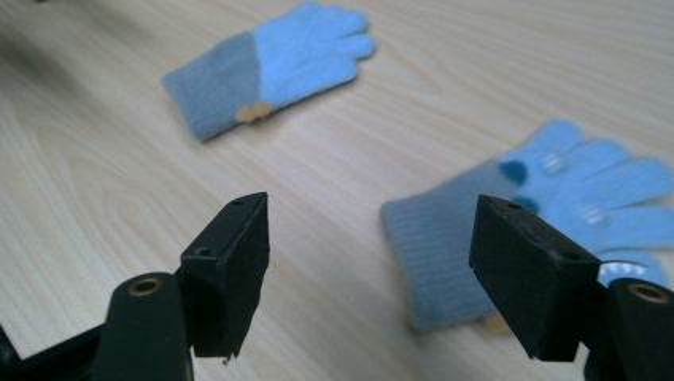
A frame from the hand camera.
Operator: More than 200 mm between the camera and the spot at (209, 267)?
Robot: no
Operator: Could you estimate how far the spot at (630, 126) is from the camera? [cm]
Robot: ~18.1 cm
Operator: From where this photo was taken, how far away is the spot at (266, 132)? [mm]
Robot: ~201 mm
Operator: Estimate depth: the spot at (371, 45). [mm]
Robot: ~221 mm
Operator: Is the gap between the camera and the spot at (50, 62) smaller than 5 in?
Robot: no
